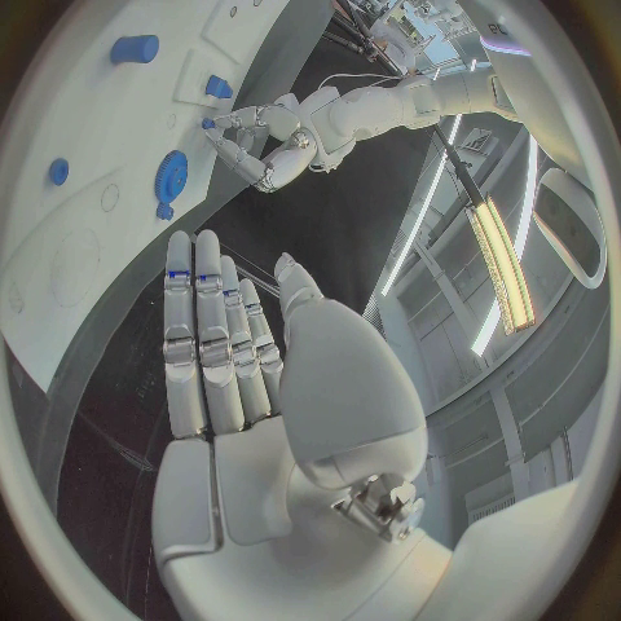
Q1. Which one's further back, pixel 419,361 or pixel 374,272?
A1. Pixel 419,361

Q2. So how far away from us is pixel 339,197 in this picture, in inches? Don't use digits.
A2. Thirty-three inches

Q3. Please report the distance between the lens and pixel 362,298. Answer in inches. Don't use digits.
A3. Forty-six inches

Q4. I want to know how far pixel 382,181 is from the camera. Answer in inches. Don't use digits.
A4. Thirty-two inches

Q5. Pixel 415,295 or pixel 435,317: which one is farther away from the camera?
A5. Pixel 415,295

